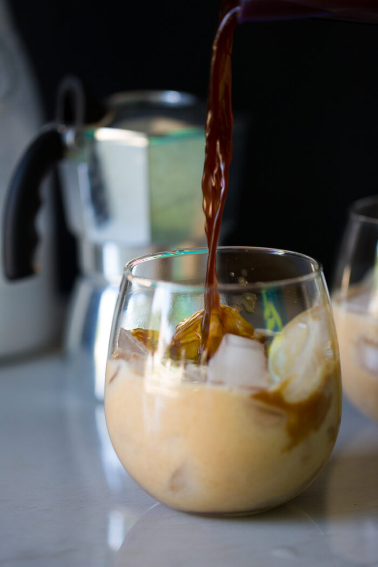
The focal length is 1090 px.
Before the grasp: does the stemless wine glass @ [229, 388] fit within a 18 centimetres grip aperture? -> Yes
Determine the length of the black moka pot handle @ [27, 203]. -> 8.5 centimetres
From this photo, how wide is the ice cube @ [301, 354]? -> 2.6 centimetres
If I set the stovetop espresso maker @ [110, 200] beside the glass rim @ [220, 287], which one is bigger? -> The stovetop espresso maker
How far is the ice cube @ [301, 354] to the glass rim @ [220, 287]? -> 4.7 centimetres
